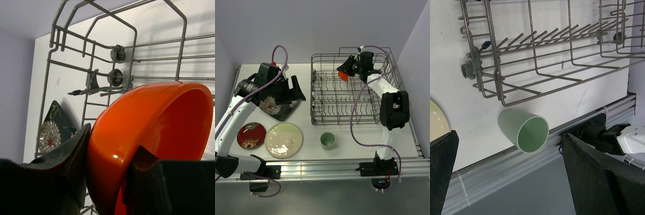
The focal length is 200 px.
Prompt: how far to the cup near 526,132 from the fingertips
Answer in mm.
Response: 305

